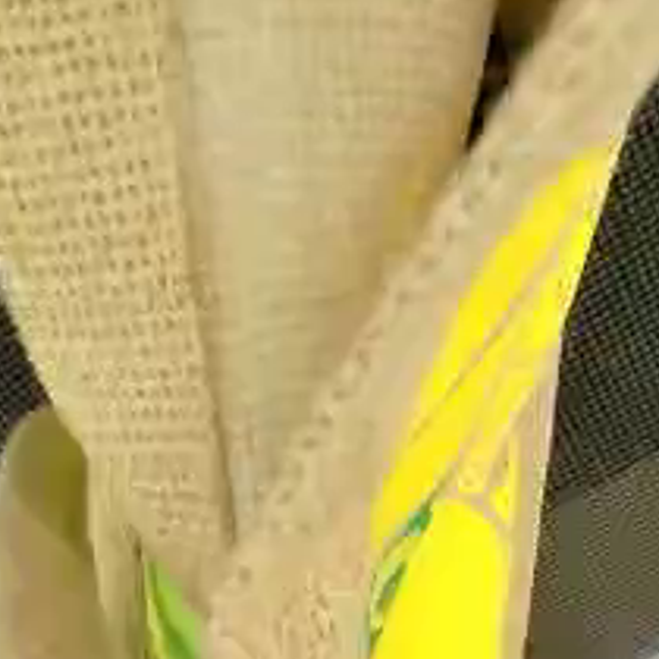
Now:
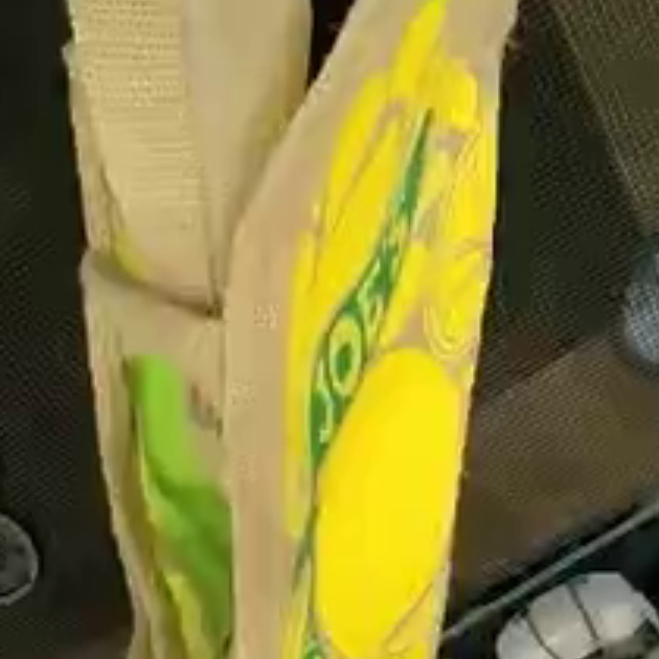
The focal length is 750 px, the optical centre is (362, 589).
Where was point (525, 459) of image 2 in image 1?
[607, 567]
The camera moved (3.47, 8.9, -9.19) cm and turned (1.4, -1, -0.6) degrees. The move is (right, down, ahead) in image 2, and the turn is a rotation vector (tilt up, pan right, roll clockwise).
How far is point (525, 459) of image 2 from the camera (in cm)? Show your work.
Same point in image 1: (607, 567)
Lens distortion: small
Without the rotation = (607, 567) rotated by (-1.4, 1, 0.6) degrees = (622, 588)
Disparity in y = 588 - 459 = 129 px
Pixels from centre = 588 - 589 = -1 px
Depth = (focal length * move down - pixels from centre * move ahead) / disparity = (750 * 8.9 - (-1) * (-9.19)) / 129 = (6675 - 9.19) / 129 = 6665.81 / 129 = 51.7 cm
